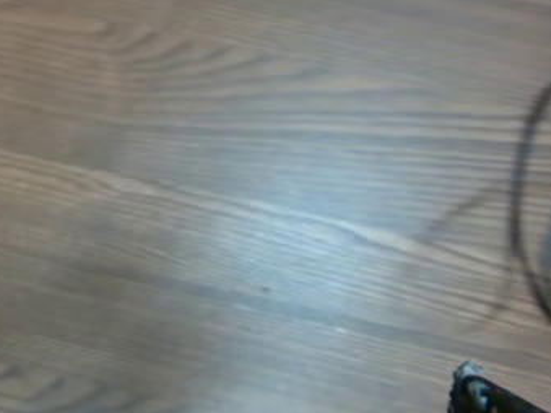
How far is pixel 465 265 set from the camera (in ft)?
1.439

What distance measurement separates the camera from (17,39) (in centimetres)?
40.6

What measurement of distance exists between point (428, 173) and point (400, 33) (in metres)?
0.118

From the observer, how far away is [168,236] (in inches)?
15.99

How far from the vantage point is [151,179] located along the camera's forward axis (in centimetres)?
40.9

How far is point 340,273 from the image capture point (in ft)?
1.388

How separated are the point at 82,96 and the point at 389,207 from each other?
261 mm

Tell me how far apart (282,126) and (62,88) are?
0.589 feet

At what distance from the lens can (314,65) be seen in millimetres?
440

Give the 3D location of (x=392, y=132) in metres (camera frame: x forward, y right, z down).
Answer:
(0.443, 0.092, -0.059)

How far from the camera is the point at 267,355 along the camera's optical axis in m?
0.407

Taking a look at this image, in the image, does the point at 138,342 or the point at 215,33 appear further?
the point at 215,33

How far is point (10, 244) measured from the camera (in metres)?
0.387

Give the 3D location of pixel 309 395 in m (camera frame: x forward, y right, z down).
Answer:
(0.409, 0.025, 0.145)

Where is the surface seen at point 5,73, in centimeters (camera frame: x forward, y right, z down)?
(40.2, -21.8, -10.8)

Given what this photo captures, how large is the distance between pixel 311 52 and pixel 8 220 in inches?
10.92

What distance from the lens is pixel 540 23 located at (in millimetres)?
473

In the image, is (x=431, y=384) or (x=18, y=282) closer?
(x=18, y=282)

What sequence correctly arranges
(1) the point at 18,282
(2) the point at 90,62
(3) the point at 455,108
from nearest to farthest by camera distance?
(1) the point at 18,282, (2) the point at 90,62, (3) the point at 455,108

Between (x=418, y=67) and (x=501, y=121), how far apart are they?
0.079m

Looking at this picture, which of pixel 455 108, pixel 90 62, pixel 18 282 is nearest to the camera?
pixel 18 282

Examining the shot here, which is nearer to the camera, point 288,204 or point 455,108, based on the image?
point 288,204

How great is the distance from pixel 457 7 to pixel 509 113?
0.098 meters
